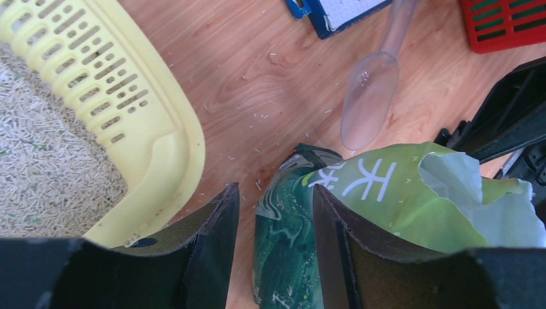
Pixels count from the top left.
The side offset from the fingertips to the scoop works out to 13.0 centimeters to the right.
